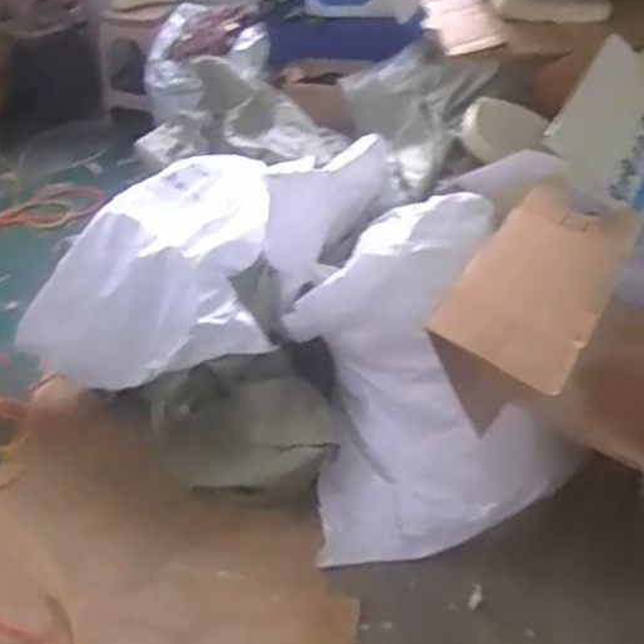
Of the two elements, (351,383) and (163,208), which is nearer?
(351,383)

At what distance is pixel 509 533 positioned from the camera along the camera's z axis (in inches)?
61.80

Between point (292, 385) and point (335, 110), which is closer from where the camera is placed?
point (292, 385)

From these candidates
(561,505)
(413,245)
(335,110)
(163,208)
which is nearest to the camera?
(413,245)

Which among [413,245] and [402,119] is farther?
[402,119]

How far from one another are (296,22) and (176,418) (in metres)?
1.438

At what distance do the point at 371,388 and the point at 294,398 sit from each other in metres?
0.163

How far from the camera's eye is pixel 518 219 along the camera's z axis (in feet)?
5.242

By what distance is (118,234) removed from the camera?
178.7cm

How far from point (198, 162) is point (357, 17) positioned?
0.796m

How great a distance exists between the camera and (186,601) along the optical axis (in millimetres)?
1499

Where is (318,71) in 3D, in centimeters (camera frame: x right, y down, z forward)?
(-0.9, -81.5, 244.9)

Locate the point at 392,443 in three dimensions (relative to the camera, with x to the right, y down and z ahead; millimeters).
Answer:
(138, 242, 1625)

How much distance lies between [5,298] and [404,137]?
1.258 metres

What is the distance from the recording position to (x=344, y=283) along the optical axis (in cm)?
155.2

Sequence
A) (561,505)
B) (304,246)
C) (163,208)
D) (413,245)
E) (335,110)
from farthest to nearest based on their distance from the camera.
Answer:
(335,110)
(163,208)
(304,246)
(561,505)
(413,245)

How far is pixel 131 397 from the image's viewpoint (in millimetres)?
1794

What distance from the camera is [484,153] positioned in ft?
6.297

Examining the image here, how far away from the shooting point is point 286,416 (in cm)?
164.7

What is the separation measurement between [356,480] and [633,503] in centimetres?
51.4

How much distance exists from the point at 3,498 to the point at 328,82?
61.54 inches

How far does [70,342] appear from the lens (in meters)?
1.890

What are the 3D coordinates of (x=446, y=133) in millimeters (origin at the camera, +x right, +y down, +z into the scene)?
(317, -484, 1970)
